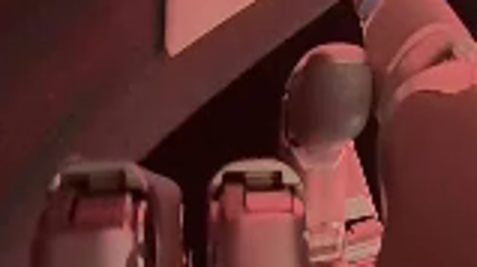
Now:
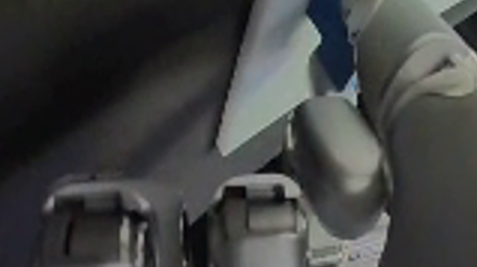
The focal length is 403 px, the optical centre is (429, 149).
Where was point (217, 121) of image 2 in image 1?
[161, 20]
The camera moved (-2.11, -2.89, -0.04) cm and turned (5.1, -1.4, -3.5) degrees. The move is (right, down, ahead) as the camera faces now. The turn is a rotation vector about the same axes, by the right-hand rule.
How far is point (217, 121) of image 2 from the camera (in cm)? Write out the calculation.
Match in image 1: (161, 20)
Lens distortion: too large to triangulate
Estimated depth ≈ 15.9 cm
